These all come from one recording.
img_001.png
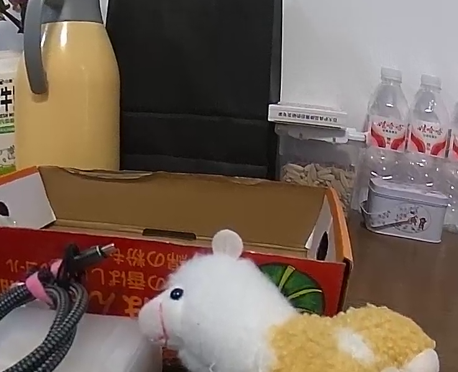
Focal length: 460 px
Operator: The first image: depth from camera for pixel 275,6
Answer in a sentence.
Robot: The camera is 59.1 cm from pixel 275,6.
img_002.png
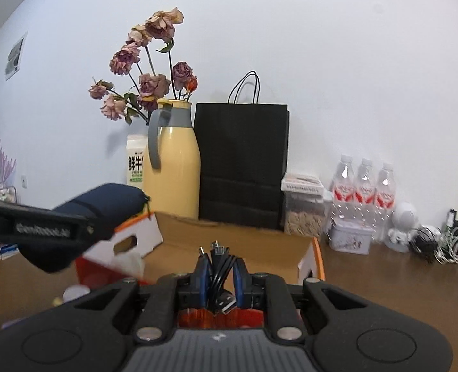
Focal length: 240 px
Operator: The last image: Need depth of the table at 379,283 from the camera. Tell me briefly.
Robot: 36.8 cm, roughly.
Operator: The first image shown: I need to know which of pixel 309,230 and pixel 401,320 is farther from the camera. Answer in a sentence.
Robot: It would be pixel 309,230.
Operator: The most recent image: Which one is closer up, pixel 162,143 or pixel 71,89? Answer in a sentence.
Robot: Pretty sure it's pixel 162,143.
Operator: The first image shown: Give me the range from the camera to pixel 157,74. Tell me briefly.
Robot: Around 65.3 cm.
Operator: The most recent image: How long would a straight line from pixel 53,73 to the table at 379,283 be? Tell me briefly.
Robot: Somewhere around 162.4 cm.
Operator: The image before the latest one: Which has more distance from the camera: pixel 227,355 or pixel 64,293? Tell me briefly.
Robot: Pixel 64,293, by depth.
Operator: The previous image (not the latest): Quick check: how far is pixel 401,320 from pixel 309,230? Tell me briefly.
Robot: ~27.5 cm
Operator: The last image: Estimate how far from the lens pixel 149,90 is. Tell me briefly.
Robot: 54.0 cm.
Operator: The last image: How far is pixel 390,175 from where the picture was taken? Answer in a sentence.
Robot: Its depth is about 54.6 cm.
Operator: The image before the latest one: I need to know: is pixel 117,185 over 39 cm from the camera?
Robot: Yes
